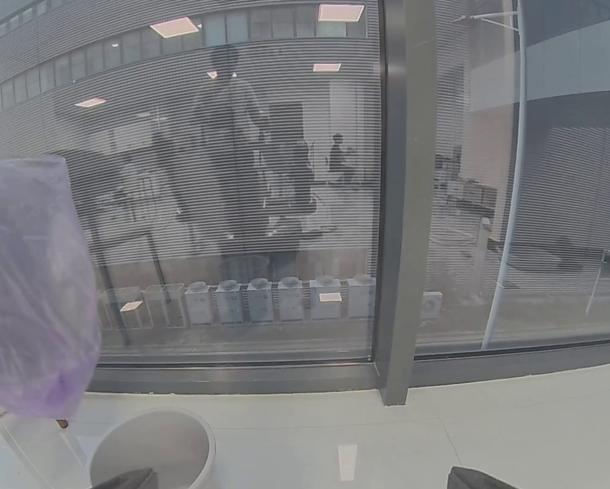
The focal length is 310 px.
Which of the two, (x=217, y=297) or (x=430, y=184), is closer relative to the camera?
(x=430, y=184)

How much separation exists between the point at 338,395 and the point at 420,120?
75.7 centimetres

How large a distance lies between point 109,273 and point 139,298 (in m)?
0.12

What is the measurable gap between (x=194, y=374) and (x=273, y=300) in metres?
0.34

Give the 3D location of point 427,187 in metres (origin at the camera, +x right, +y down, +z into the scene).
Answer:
(0.257, -0.127, 0.648)

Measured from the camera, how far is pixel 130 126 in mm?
762

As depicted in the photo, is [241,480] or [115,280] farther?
[115,280]

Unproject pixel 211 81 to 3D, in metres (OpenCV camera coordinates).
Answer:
(-0.226, -0.413, 0.744)

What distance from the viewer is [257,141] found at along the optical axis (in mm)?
784

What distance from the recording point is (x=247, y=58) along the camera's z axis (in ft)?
2.41

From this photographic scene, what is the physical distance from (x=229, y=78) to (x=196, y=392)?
0.88 m

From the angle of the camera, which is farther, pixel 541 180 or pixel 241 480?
pixel 541 180

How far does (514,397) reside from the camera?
80.8 centimetres

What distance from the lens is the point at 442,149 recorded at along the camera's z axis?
31.41 inches

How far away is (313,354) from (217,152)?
63.5 centimetres

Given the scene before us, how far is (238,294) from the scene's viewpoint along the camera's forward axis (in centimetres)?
89.0

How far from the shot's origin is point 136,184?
802 millimetres

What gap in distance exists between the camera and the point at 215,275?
34.40 inches

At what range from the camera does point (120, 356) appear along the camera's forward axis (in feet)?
2.93

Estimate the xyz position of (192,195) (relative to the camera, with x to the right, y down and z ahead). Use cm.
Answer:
(-29.5, -13.7, 81.7)

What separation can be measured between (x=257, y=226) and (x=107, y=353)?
68.4cm
